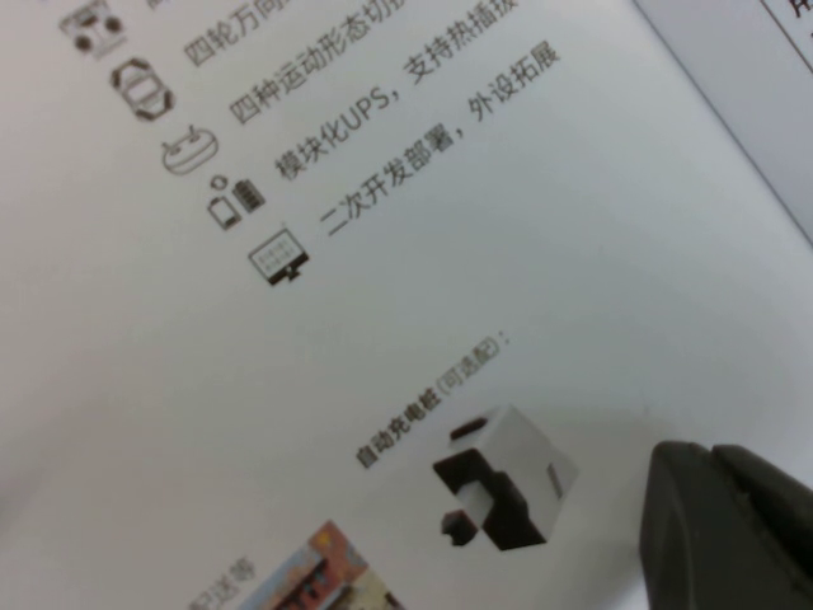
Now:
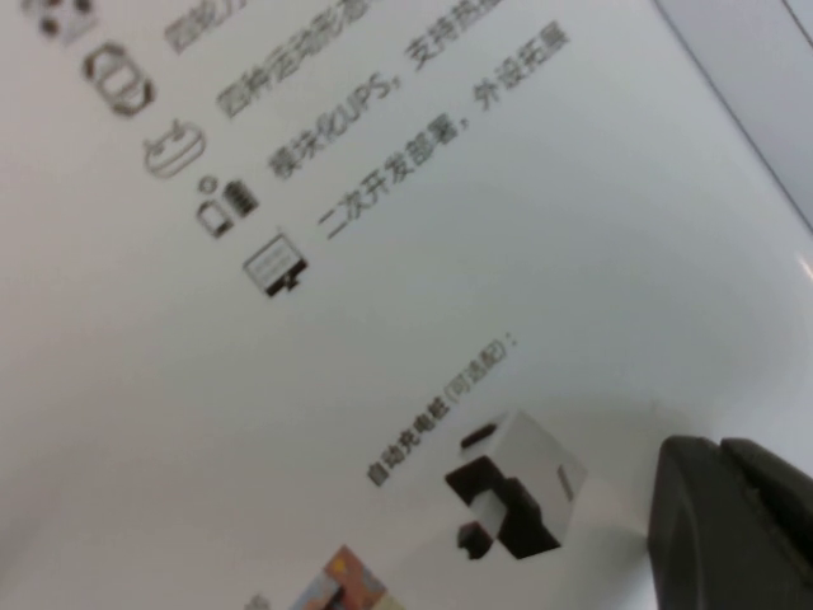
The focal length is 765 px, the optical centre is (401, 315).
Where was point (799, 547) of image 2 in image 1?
on the gripper
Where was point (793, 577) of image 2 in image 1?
on the gripper
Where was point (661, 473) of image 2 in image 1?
on the gripper
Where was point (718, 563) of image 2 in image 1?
on the gripper
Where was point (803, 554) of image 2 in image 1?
on the gripper
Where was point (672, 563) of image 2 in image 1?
on the gripper
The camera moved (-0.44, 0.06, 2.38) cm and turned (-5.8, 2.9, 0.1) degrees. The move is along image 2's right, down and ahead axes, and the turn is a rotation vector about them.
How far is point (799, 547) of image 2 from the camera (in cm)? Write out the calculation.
Match in image 1: it moves with the camera, so can't triangulate
Depth by eye ~ 8.4 cm
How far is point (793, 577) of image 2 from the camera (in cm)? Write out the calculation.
Match in image 1: it moves with the camera, so can't triangulate
Depth by eye ~ 7.7 cm
